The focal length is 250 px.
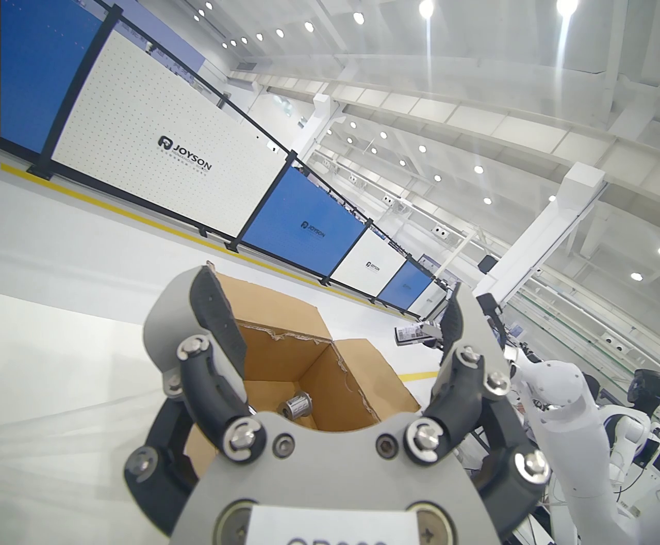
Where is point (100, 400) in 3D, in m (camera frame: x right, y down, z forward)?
(-0.360, 0.193, 0.349)

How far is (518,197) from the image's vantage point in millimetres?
7840

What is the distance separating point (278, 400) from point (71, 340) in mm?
421

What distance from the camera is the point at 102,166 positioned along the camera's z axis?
1652mm

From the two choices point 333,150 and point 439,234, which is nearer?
point 439,234

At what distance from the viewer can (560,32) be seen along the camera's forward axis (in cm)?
488.4

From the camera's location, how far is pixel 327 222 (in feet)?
10.069

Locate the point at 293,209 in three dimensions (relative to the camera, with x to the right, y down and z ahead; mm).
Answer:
(-475, -695, 2707)

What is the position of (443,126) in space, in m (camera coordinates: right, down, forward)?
(3.662, -5.031, 8.269)

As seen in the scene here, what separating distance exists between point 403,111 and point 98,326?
438.97 inches

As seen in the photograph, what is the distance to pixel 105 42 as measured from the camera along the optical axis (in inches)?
50.64

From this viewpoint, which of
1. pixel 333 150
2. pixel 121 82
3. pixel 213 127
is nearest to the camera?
pixel 121 82

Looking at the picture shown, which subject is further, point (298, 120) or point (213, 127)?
point (298, 120)

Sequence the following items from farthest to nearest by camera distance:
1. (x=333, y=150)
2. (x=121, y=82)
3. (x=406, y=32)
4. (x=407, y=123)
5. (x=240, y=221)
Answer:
(x=333, y=150), (x=407, y=123), (x=406, y=32), (x=240, y=221), (x=121, y=82)

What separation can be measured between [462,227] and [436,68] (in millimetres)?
5601

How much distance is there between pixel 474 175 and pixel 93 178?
10.009 m

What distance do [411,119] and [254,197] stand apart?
9572 millimetres

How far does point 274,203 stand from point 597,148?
8.185 meters

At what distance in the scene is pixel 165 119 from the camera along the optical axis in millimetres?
1701

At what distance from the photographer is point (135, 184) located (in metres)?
1.828

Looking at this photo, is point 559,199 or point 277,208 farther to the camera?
point 559,199

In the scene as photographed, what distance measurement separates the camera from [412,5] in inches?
256.27

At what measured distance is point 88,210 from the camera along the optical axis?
152.7 centimetres
